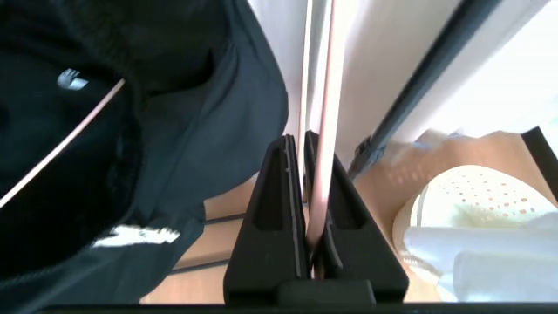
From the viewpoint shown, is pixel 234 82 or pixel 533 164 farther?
pixel 533 164

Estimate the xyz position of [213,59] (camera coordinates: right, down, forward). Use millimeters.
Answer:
(-76, -115, 336)

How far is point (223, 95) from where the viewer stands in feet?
1.319

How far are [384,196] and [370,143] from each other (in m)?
0.907

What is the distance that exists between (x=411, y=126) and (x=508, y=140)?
61.9 cm

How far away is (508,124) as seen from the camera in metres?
1.160

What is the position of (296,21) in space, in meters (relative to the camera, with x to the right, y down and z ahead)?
(0.033, -0.241, 0.504)

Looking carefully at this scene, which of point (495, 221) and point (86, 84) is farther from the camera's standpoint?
point (495, 221)

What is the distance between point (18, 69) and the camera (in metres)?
0.234

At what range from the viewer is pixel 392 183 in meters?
1.245

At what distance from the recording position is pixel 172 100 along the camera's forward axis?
0.322m

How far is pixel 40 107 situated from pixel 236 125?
24.4 cm

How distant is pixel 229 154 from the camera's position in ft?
1.509

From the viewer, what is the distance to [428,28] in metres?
0.567

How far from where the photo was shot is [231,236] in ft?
3.929

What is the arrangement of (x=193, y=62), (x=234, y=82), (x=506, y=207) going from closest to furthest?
(x=193, y=62)
(x=234, y=82)
(x=506, y=207)

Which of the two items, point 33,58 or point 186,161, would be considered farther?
point 186,161

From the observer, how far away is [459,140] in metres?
1.285

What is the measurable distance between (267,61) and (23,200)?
1.090ft

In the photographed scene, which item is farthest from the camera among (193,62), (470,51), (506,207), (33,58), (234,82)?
(506,207)

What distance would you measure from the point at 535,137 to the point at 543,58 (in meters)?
0.622

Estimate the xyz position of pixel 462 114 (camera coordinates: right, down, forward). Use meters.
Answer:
(0.675, -0.156, 1.035)

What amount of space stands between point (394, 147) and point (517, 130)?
1.810 ft
